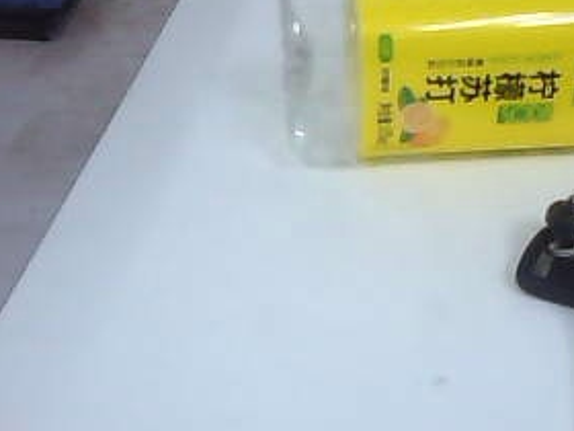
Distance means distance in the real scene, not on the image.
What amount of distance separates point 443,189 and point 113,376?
125 mm

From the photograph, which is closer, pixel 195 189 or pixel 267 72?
pixel 195 189

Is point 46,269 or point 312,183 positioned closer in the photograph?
point 46,269

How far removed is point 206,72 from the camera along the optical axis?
0.379m

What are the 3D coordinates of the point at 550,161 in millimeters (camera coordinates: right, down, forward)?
(90, -19, 313)

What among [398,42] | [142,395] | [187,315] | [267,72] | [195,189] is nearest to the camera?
[142,395]

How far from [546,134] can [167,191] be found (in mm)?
126

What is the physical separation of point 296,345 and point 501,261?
0.225 ft

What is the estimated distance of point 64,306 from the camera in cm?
26.1

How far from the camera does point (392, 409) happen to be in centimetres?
22.3

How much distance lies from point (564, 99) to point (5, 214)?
0.772ft

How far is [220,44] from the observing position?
0.401 metres

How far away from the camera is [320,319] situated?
0.251 meters

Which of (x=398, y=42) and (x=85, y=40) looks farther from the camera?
(x=85, y=40)

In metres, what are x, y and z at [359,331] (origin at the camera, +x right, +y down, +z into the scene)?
(0.019, 0.031, 0.246)

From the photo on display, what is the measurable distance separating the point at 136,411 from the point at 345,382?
0.051 metres

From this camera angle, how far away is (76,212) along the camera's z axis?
0.300 metres

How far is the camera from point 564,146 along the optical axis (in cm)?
32.1

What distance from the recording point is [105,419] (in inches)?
8.87

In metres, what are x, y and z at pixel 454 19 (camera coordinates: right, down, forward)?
(0.051, -0.060, 0.285)

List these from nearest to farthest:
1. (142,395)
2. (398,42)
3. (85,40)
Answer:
(142,395) < (398,42) < (85,40)

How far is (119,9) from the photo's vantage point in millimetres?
587

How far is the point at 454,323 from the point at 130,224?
10.7cm
